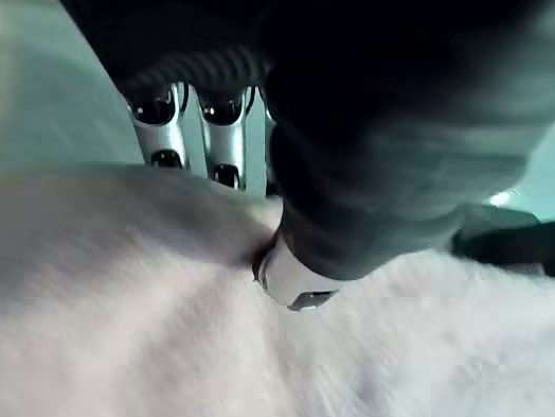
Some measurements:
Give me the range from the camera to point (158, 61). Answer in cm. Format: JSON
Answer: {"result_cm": 7.9}
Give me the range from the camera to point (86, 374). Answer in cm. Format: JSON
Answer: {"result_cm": 10.1}
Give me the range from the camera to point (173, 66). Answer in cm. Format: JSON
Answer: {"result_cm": 8.0}
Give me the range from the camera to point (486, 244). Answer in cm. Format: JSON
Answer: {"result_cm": 18.0}
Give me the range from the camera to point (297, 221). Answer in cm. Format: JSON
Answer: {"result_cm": 7.7}
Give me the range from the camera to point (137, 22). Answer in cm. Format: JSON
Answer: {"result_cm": 6.9}
